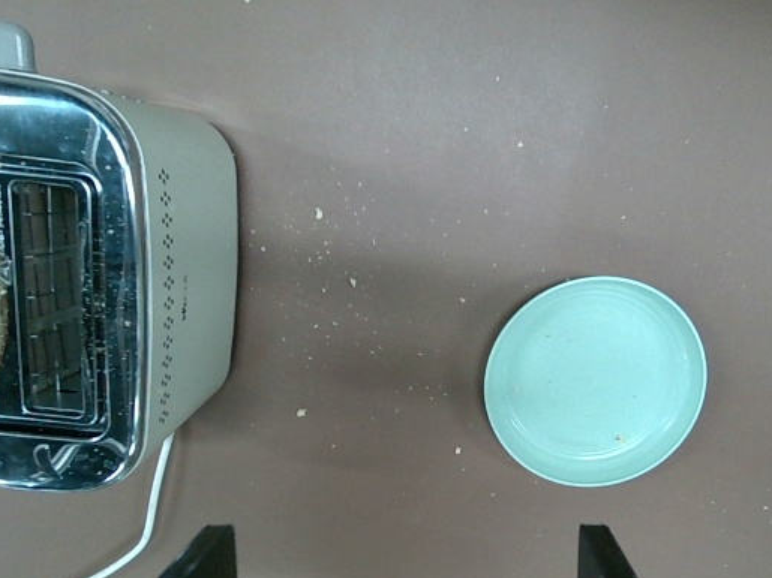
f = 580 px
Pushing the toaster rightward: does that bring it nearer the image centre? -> yes
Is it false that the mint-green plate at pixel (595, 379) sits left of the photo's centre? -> yes
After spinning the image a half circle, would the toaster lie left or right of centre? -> right
